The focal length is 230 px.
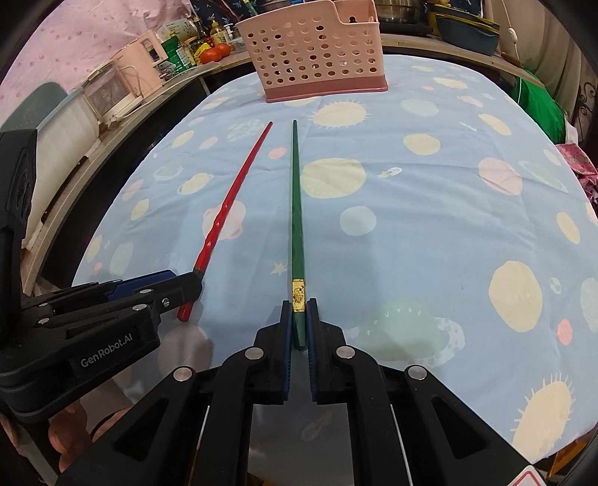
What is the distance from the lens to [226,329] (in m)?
0.132

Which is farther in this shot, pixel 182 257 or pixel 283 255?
pixel 182 257

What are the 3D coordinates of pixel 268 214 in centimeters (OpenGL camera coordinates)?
(-2.4, 2.8, -17.3)

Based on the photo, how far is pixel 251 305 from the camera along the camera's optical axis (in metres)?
0.137

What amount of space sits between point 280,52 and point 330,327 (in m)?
0.331

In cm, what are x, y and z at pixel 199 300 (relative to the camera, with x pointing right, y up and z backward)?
(-7.0, -3.4, -14.8)

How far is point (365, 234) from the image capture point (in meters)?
0.143

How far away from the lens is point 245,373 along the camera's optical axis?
0.063 meters

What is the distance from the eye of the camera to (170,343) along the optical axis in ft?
0.443

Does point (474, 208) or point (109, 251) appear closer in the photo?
point (474, 208)

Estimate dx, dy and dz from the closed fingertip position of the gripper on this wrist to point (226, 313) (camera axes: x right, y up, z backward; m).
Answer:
(-0.048, -0.003, -0.009)

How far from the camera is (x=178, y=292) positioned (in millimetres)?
123

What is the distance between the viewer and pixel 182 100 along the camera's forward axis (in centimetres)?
55.9

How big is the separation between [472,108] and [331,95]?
0.196m

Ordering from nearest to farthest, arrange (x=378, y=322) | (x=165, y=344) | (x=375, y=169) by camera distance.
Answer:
(x=378, y=322) < (x=165, y=344) < (x=375, y=169)

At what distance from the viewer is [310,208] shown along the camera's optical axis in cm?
16.6

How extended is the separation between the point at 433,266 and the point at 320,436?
4.43 inches

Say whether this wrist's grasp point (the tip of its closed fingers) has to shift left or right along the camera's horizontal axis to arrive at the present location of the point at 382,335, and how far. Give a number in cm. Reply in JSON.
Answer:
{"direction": "right", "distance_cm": 4.1}

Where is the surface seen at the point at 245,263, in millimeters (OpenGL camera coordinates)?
(-38, -8, -155)

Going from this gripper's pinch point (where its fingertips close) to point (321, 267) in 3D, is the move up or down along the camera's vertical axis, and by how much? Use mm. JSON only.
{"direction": "up", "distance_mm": 27}

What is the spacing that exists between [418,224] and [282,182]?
0.370 ft

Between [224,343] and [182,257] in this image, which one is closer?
[224,343]

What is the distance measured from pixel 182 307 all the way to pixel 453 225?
0.631 feet

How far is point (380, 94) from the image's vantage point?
9.50 inches

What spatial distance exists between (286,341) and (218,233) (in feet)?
0.393

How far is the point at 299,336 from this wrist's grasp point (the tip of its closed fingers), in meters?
0.018

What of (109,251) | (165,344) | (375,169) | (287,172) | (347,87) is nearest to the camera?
(165,344)
